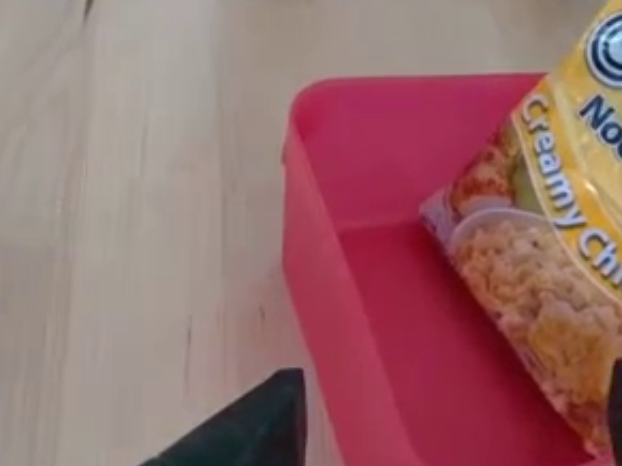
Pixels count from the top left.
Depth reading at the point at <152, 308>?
22.4 cm

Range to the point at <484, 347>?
23.7 cm

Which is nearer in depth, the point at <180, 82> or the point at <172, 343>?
the point at <172, 343>

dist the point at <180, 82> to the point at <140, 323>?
10.8 cm

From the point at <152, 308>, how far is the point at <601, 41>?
16.1 cm

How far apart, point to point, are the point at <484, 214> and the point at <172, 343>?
10.9 cm

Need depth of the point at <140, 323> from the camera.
22.0 cm

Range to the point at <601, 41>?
20.8 cm

